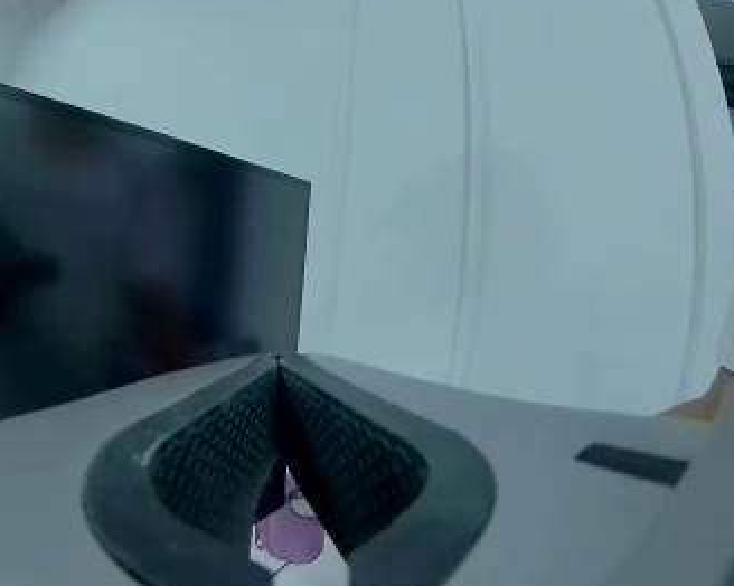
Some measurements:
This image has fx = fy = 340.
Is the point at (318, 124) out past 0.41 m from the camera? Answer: yes
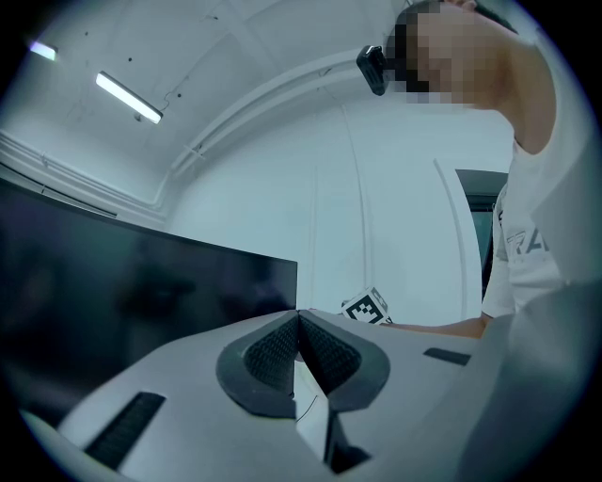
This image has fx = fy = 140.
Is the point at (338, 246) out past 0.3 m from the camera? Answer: yes
